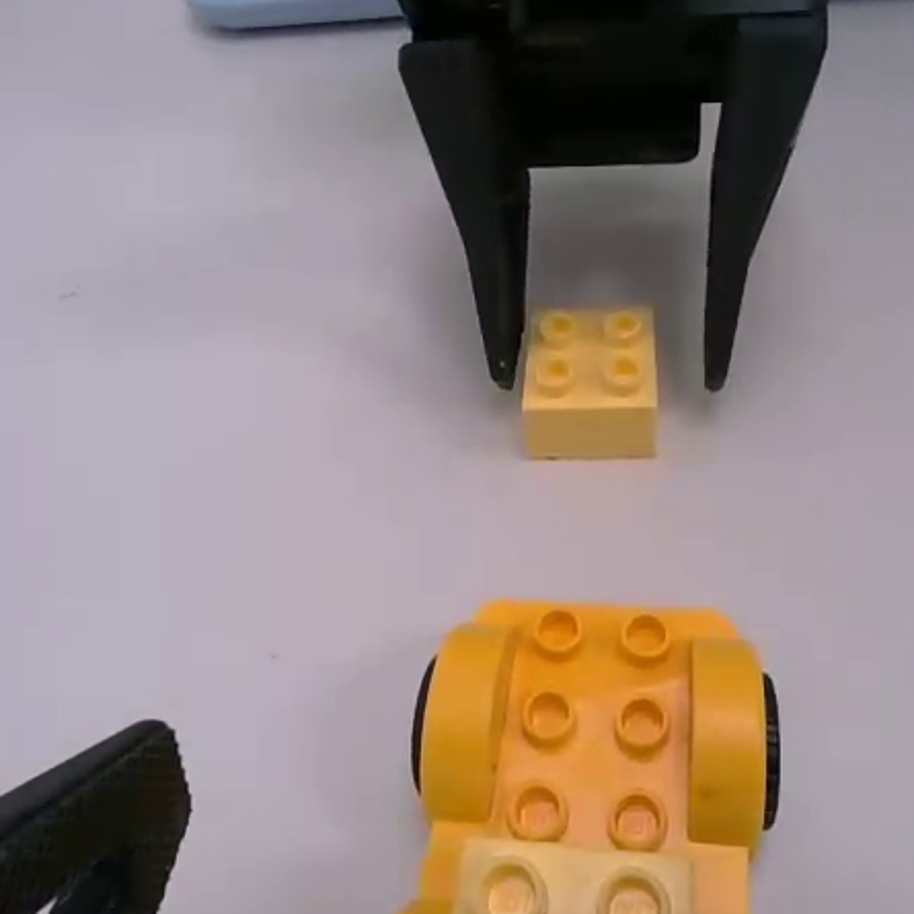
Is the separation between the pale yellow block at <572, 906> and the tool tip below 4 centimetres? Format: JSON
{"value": true}
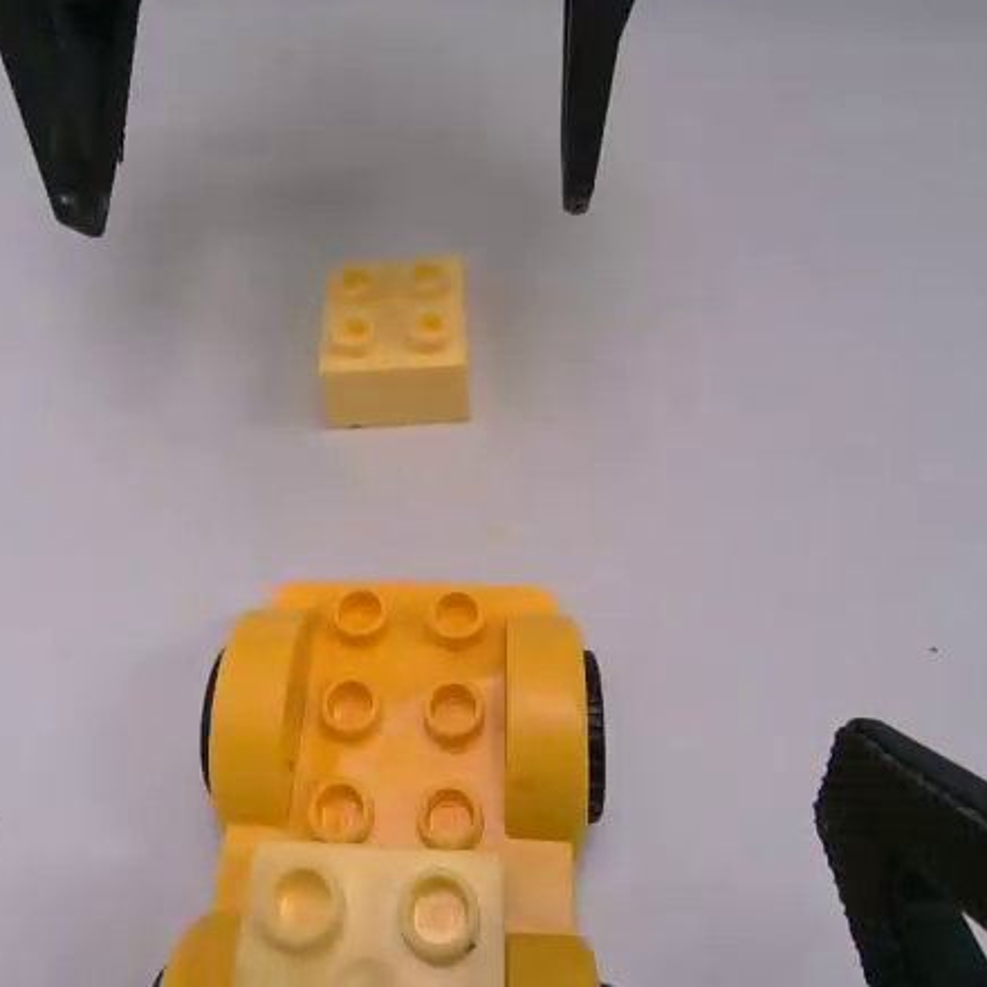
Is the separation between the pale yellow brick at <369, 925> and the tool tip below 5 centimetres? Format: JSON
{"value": true}
